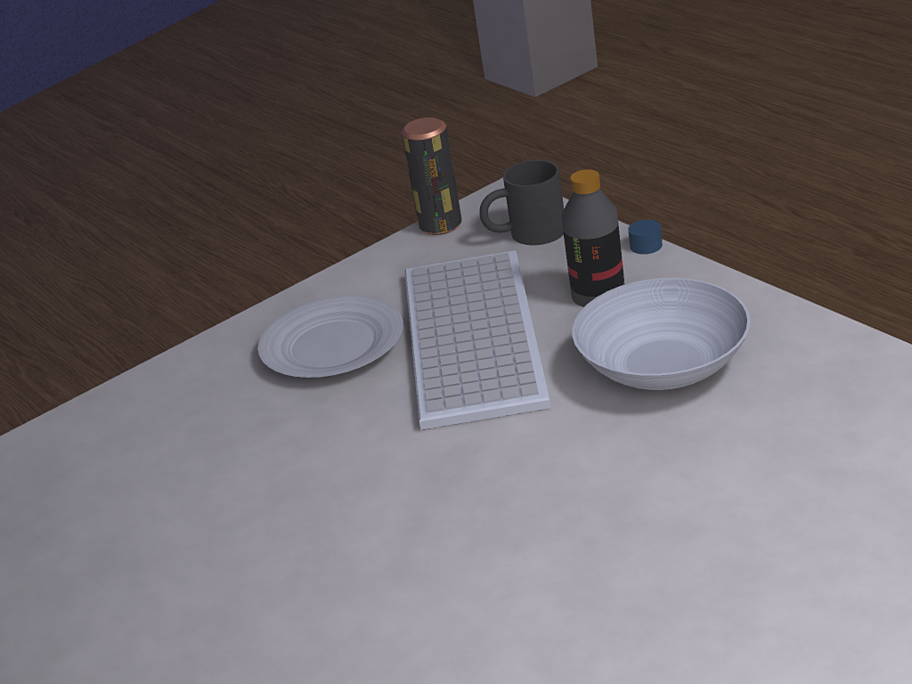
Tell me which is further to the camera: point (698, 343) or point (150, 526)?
point (698, 343)

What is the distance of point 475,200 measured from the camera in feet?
6.198

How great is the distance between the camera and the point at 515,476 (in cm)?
142.1

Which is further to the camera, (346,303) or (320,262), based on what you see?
(320,262)

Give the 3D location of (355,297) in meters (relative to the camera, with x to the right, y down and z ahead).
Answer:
(-0.112, -0.049, 1.706)

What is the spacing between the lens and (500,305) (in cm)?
164.4

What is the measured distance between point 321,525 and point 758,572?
15.79 inches

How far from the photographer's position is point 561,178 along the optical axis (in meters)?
3.769

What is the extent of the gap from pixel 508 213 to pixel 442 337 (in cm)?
23.7

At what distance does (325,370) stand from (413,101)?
2782 millimetres

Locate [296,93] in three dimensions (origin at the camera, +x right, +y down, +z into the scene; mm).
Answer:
(-469, -728, 4464)

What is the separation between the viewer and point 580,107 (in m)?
4.097

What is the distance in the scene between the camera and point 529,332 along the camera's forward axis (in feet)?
5.234

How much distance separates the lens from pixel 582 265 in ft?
5.303

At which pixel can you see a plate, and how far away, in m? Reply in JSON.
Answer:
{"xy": [330, 336], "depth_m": 1.667}

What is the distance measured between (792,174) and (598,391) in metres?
2.244

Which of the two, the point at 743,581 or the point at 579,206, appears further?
the point at 579,206

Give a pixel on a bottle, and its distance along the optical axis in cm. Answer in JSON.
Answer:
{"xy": [591, 240], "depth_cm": 159.5}

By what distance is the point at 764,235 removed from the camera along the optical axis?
339.6cm
